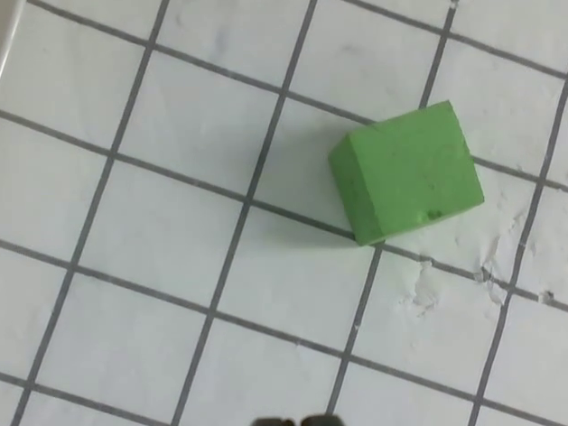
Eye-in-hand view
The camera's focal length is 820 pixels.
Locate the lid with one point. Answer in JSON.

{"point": null}

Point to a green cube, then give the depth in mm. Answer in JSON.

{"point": [405, 172], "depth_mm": 256}

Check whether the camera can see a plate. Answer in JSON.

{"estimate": false}

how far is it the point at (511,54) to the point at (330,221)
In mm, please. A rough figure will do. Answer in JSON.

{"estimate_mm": 93}

